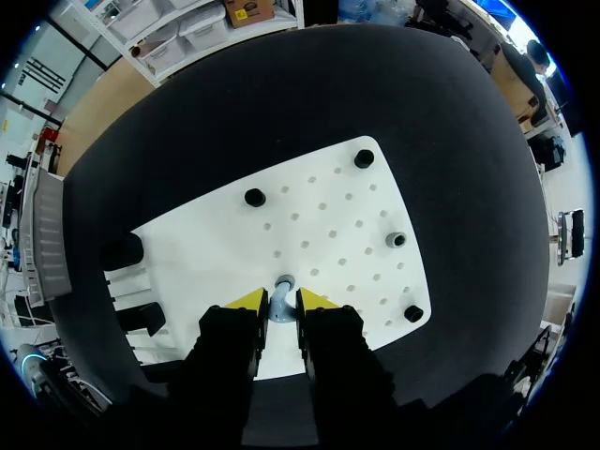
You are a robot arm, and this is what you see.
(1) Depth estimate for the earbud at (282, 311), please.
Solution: Approximately 92 mm.
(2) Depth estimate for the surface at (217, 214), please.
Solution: Approximately 137 mm.
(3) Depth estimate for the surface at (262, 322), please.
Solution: Approximately 82 mm.
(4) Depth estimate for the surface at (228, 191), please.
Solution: Approximately 138 mm.
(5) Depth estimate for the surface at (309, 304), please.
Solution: Approximately 88 mm.
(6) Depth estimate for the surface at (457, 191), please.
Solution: Approximately 128 mm.
